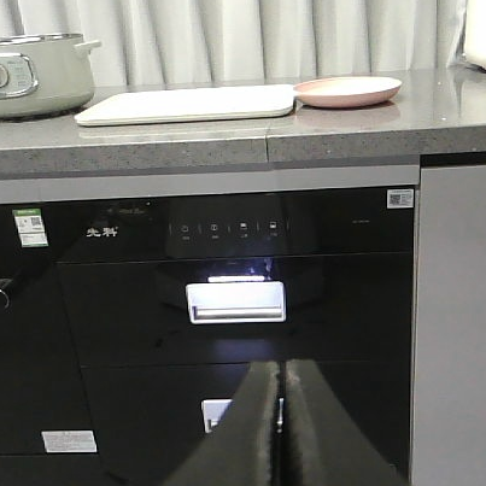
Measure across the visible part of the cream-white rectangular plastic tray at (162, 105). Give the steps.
Actual span ≈ 37.8 cm
Edges: (84, 110), (294, 99)
Apparent span = sqrt((294 - 84)^2 + (110 - 99)^2) = 210 px
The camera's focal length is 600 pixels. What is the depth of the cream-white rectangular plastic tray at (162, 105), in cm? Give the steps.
Distance = focal length * actual span / apparent span = 600 * 37.8 / 210 = 108.0 cm
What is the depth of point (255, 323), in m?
1.023
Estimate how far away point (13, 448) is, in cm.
116.5
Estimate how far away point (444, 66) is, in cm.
142.3
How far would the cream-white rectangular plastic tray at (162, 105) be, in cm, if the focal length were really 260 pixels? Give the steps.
Distance = focal length * actual span / apparent span = 260 * 37.8 / 210 = 46.8 cm
